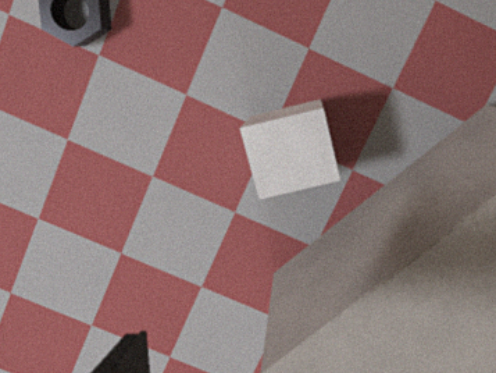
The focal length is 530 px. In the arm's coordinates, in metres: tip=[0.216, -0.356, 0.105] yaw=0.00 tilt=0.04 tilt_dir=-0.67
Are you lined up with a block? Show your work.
Block: pixel (289, 149)
Where the gripper would land: (315, 199)
Offset right in the picture ~ -0.010 m
Offset up in the picture ~ 0.033 m
Picture right, in the arm's axes = (cos(yaw), sin(yaw)) = (cos(0.00), sin(0.00)) = (1.000, 0.000)
Picture up, in the arm's axes = (-sin(yaw), cos(yaw)) = (0.000, 1.000)
Move = offset right * picture right + offset up * picture up = -0.010 * (1.000, 0.000) + 0.033 * (0.000, 1.000) = (-0.010, 0.033) m
New position = tip + move = (0.216, -0.356) + (-0.010, 0.033) = (0.206, -0.323) m
Distance to move = sqrt((-0.010)**2 + 0.033**2) = 0.034 m
Lined up (within 0.02 m)? 0.034 >= 0.02, so no
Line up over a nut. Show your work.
Nut: pixel (56, 16)
Where the gripper would land: (315, 199)
Offset right in the picture ~ -0.111 m
Offset up in the picture ~ 0.089 m
Picture right, in the arm's axes = (cos(yaw), sin(yaw)) = (cos(0.00), sin(0.00)) = (1.000, 0.000)
Picture up, in the arm's axes = (-sin(yaw), cos(yaw)) = (0.000, 1.000)
Move = offset right * picture right + offset up * picture up = -0.111 * (1.000, 0.000) + 0.089 * (0.000, 1.000) = (-0.111, 0.089) m
New position = tip + move = (0.216, -0.356) + (-0.111, 0.089) = (0.105, -0.267) m
Distance to move = sqrt((-0.111)**2 + 0.089**2) = 0.142 m
Lined up already (within 0.02 m)? 0.142 >= 0.02, so no
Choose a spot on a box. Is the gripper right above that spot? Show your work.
Box: pixel (446, 302)
Where the gripper would land: (315, 199)
Offset right in the picture ~ 0.042 m
Offset up in the picture ~ -0.011 m
Picture right, in the arm's axes = (cos(yaw), sin(yaw)) = (cos(0.00), sin(0.00)) = (1.000, 0.000)
Picture up, in the arm's axes = (-sin(yaw), cos(yaw)) = (0.000, 1.000)
Move = offset right * picture right + offset up * picture up = 0.042 * (1.000, 0.000) + (-0.011) * (0.000, 1.000) = (0.042, -0.011) m
New position = tip + move = (0.216, -0.356) + (0.042, -0.011) = (0.258, -0.367) m
Distance to move = sqrt(0.042**2 + (-0.011)**2) = 0.043 m
Lined up (within 0.02 m)? 0.043 >= 0.02, so no
